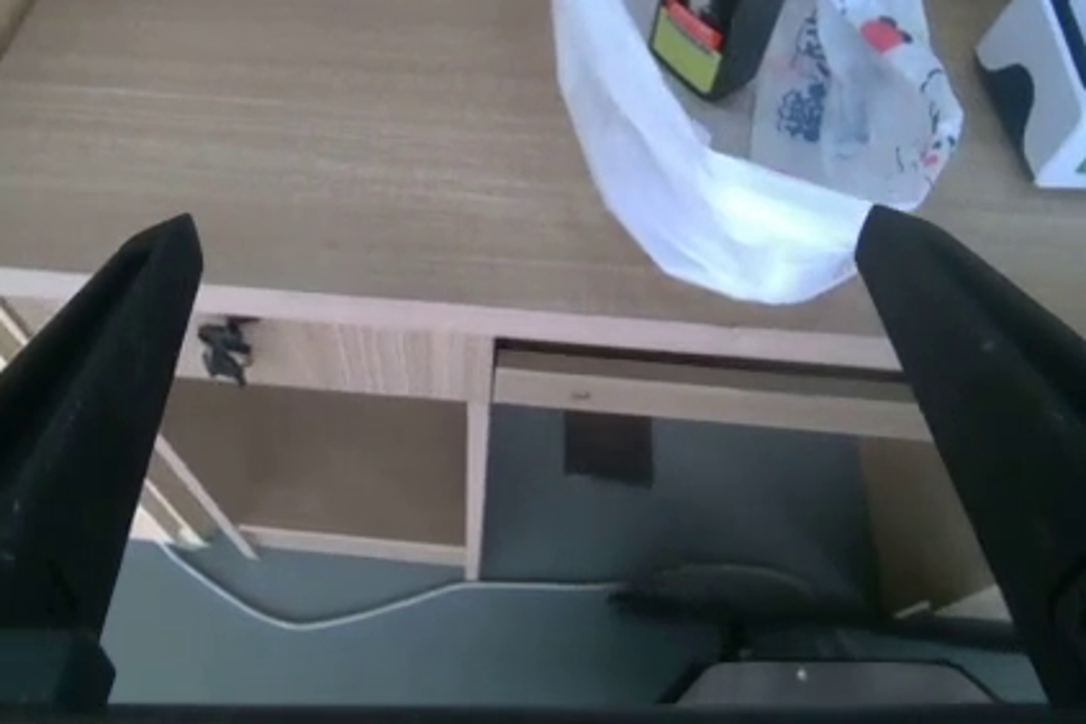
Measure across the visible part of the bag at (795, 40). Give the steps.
Actual span: about 20.7 cm
Opposite edges: (558, 62), (929, 28)
Span in pixels = sqrt((929 - 558)^2 + (62 - 28)^2) = 373 px
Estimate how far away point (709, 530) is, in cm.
106.5
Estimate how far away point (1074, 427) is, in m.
0.085
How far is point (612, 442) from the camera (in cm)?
112.4
